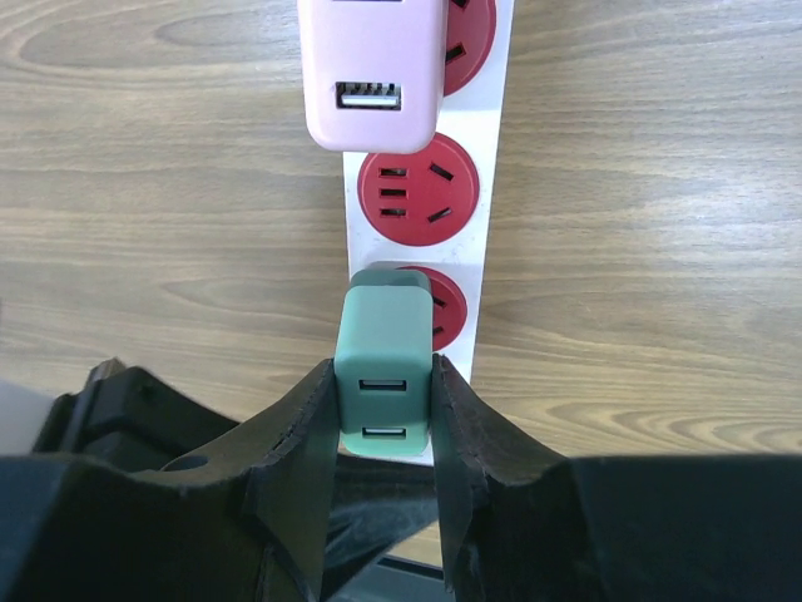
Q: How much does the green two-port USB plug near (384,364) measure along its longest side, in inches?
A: 2.2 inches
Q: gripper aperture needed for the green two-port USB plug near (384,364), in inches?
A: 1.0 inches
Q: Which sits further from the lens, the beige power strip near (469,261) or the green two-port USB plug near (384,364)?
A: the beige power strip
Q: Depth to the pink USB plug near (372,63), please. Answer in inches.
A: 3.3 inches
